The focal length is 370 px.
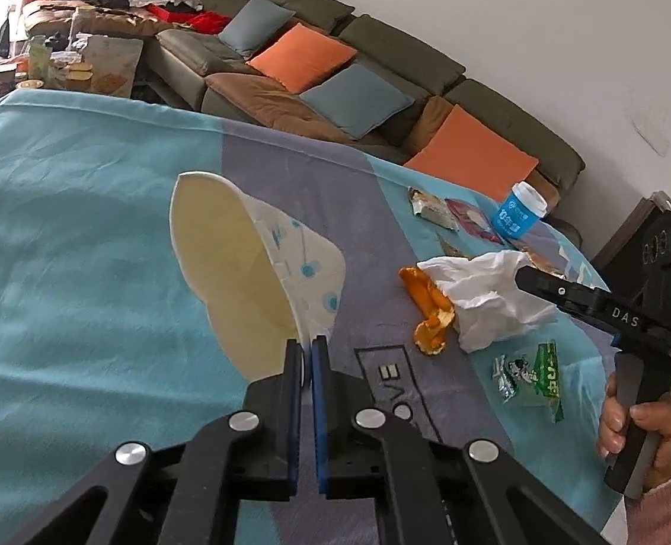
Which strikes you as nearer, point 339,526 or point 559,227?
point 339,526

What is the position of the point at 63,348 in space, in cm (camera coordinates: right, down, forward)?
(-11.3, 3.4, 11.9)

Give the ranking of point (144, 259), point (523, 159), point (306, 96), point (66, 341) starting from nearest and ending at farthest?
point (66, 341), point (144, 259), point (523, 159), point (306, 96)

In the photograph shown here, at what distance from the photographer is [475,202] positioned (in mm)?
506

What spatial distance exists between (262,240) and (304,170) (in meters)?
0.210

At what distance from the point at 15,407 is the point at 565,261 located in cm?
74.1

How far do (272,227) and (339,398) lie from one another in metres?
0.071

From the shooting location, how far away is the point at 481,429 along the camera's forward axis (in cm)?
21.5

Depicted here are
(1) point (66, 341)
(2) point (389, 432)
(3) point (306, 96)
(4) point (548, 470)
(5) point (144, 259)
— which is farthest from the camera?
(3) point (306, 96)

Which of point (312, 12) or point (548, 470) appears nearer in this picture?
point (548, 470)

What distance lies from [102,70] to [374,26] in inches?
58.63

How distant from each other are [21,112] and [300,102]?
151.0 cm

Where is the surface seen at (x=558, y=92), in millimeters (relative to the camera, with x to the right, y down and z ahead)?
(1096, -837, 1346)

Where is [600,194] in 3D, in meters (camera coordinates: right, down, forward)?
(1.293, -0.349, 1.380)

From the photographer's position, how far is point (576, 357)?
34.9 cm

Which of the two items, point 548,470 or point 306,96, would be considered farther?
point 306,96

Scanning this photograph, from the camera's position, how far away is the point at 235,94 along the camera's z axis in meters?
1.364

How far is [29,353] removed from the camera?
0.353 ft

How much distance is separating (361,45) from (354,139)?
0.661 metres

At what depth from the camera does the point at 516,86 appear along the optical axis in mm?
1454

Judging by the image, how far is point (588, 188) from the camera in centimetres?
140.6

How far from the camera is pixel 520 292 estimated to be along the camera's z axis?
272 millimetres

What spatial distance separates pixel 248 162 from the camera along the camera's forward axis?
28.8 centimetres
